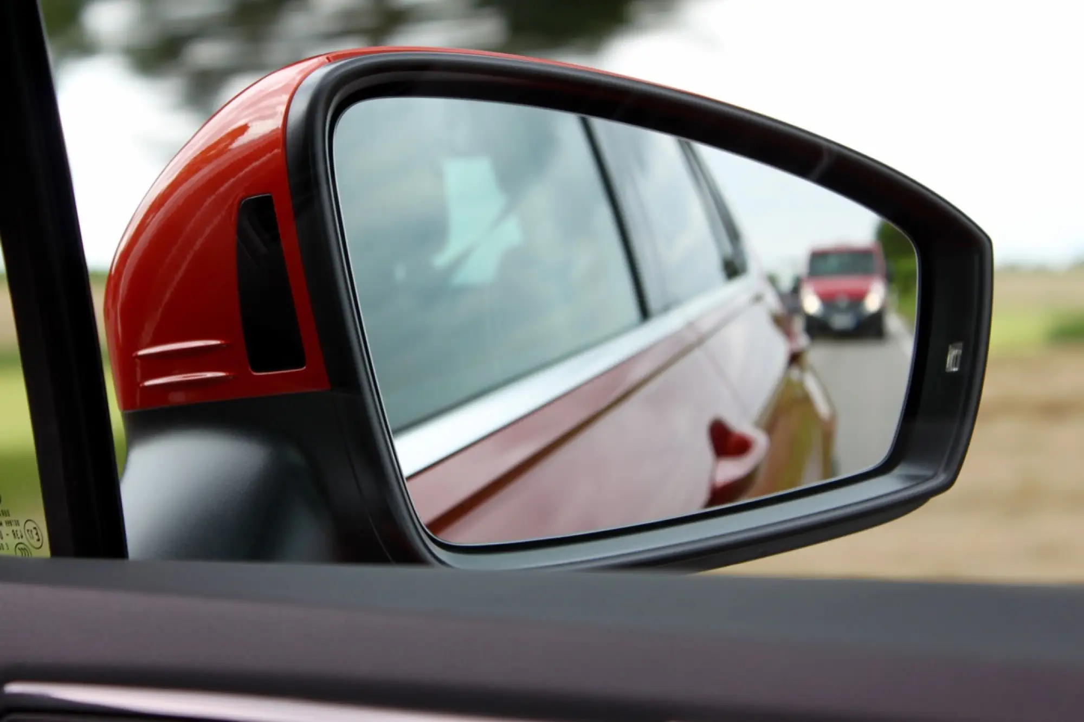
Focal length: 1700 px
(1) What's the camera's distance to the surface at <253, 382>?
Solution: 16.9 inches
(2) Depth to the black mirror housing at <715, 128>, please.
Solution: 19.8 inches
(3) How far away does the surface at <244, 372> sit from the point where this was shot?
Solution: 16.8 inches
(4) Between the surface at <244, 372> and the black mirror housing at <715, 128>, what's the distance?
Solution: 6.5 inches
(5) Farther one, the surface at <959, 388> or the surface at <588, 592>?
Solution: The surface at <959, 388>
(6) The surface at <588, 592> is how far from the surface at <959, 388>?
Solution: 6.1 inches
